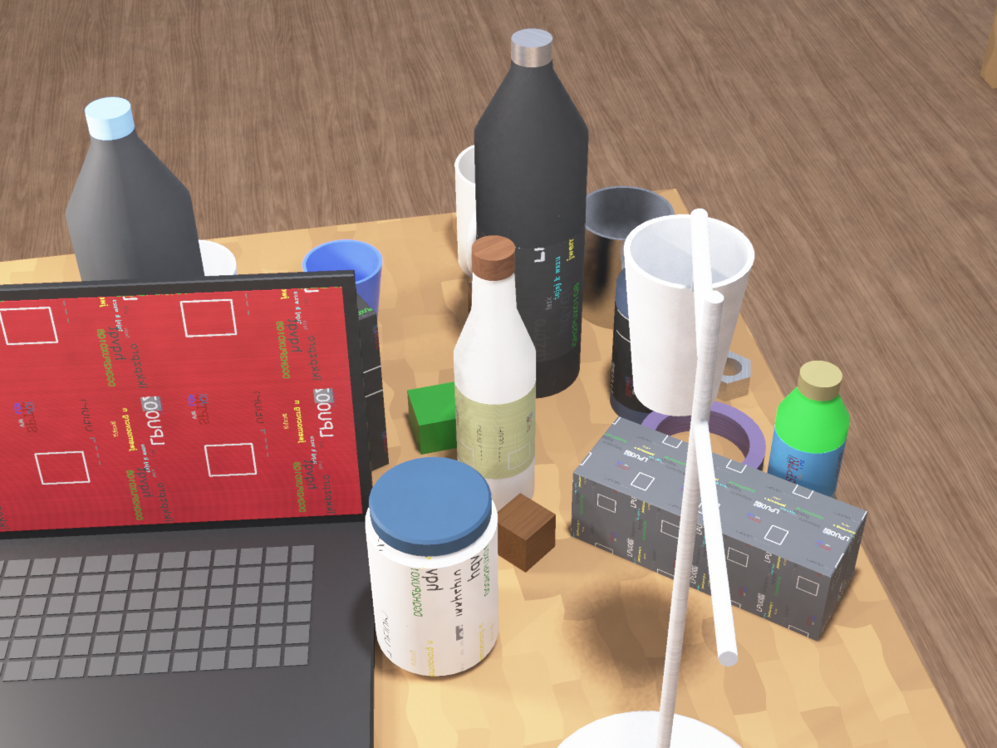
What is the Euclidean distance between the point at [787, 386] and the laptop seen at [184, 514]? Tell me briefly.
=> Looks like 1.508 metres.
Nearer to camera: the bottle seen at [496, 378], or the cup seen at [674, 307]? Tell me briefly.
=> The cup, by the look of it.
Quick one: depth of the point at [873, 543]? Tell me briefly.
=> Maybe 2.082 metres.
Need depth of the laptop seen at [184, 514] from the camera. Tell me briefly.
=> Around 1.040 metres.
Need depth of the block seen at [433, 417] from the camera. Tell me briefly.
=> The camera is 1.115 metres from the block seen at [433, 417].
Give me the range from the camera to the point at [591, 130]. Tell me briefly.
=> Depth: 3.015 metres.
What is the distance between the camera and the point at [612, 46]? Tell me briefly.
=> Estimated at 3.318 metres.
